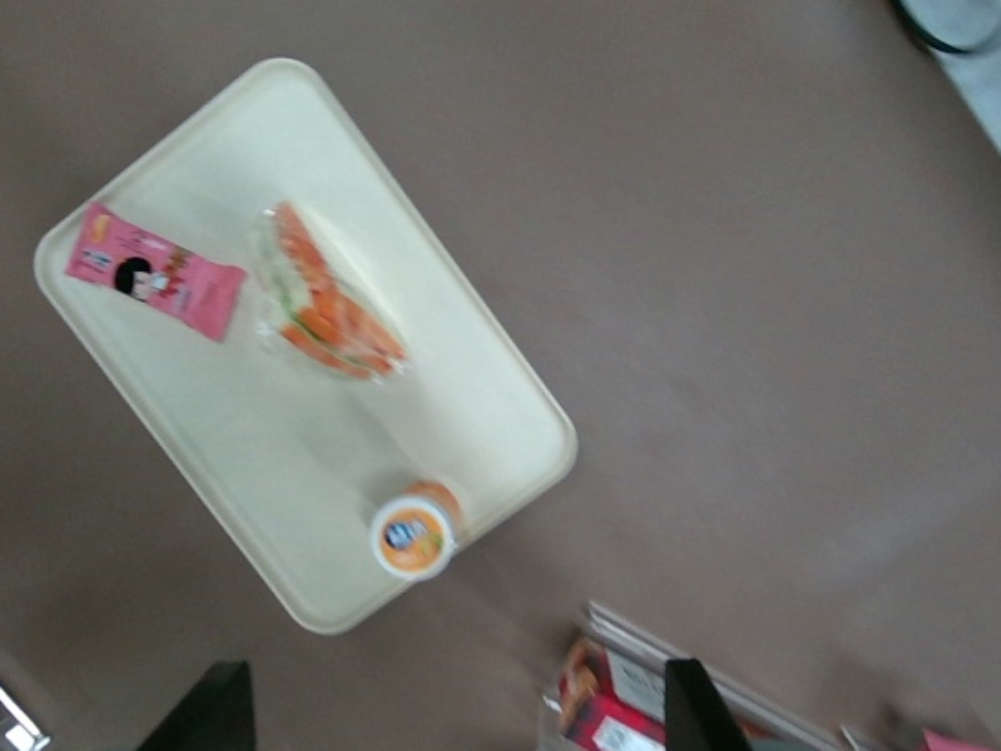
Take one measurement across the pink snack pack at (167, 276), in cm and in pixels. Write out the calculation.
Physical size: about 11.8 cm
Edges: (79, 237), (233, 306)
Apparent size = sqrt((233 - 79)^2 + (306 - 237)^2) = 169 px
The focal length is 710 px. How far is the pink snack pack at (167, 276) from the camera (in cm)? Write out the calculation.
Depth = focal length * physical size / apparent size = 710 * 11.8 / 169 = 49.6 cm
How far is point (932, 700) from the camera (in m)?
0.557
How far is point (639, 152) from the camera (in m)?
0.528
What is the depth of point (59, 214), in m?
0.540
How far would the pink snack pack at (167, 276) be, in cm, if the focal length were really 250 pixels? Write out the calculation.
Depth = focal length * physical size / apparent size = 250 * 11.8 / 169 = 17.5 cm
